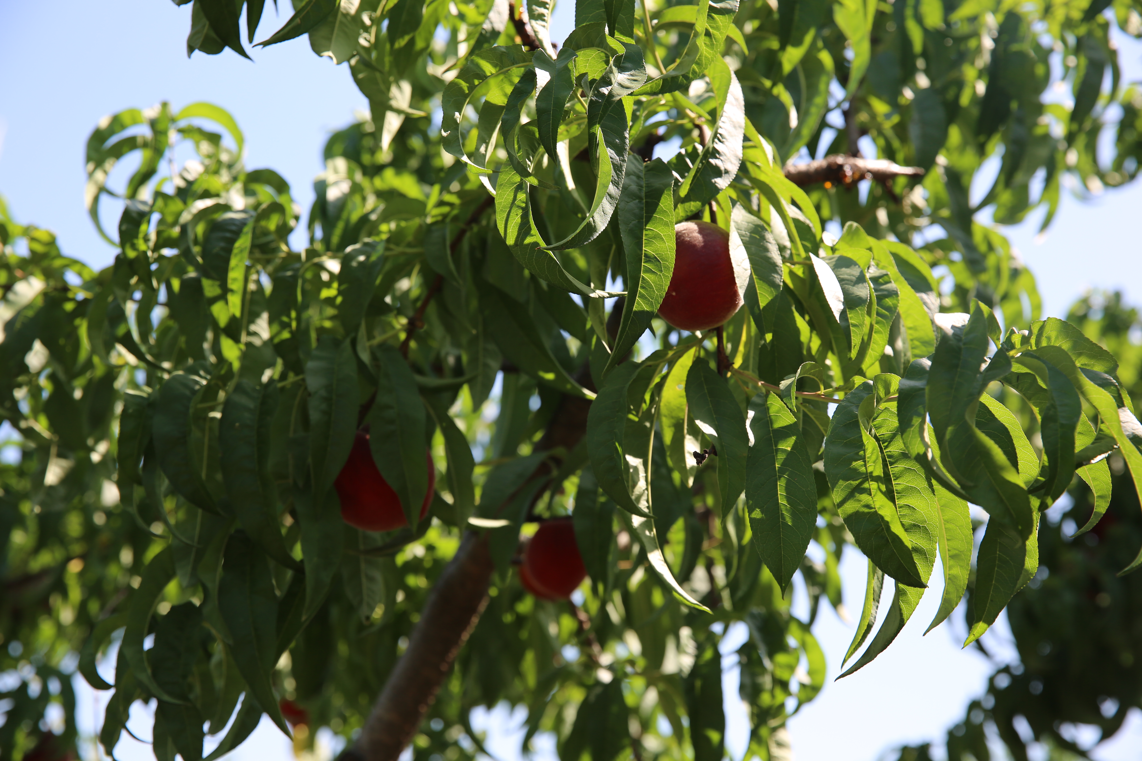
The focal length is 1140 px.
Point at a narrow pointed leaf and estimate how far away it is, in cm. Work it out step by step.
Position in the image: (644, 248)
Edges: (621, 359), (656, 159)
Size in the image = √((656 - 621)² + (359 - 159)²) = 203 px
Actual size ≈ 10.4 cm
Distance from the camera = focal length · actual size / size in the image = 1140 · 10.4 / 203 = 58.4 cm
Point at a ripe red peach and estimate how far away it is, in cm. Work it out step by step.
Position in the image: (700, 278)
Edges: (698, 330), (704, 221)
Size in the image = √((704 - 698)² + (330 - 221)²) = 109 px
Actual size ≈ 6.4 cm
Distance from the camera = focal length · actual size / size in the image = 1140 · 6.4 / 109 = 66.9 cm
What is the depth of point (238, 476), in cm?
73.8
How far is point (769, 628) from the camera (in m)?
0.96
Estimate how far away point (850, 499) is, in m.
0.57
